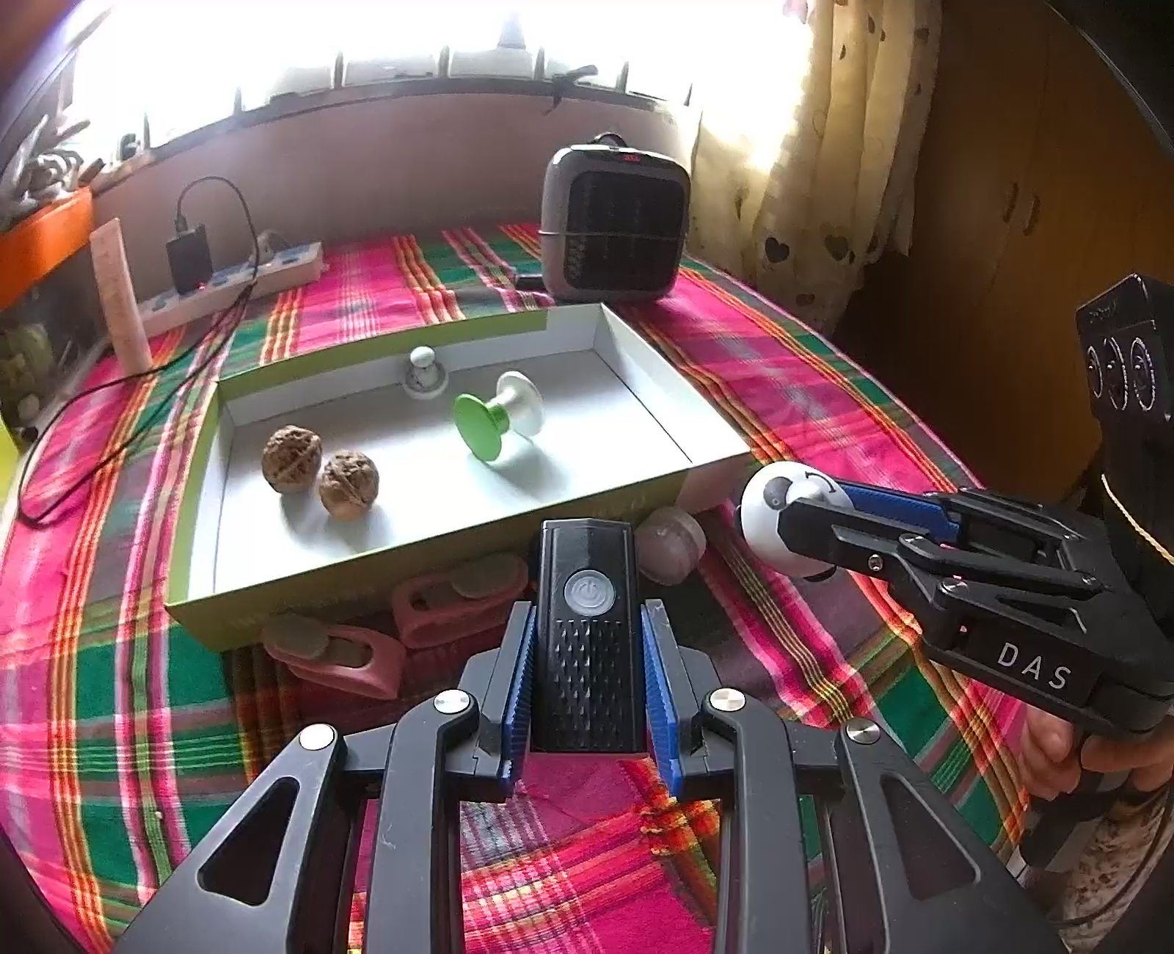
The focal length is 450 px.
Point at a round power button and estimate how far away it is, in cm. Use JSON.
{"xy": [590, 594], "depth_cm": 11.3}
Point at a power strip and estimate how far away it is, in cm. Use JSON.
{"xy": [235, 283], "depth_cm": 30.6}
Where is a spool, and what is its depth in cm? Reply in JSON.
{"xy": [500, 412], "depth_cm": 19.9}
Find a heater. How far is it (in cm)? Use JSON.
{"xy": [613, 221], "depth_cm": 29.5}
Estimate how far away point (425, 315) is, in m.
0.31
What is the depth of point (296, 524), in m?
0.17
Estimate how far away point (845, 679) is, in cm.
15.6
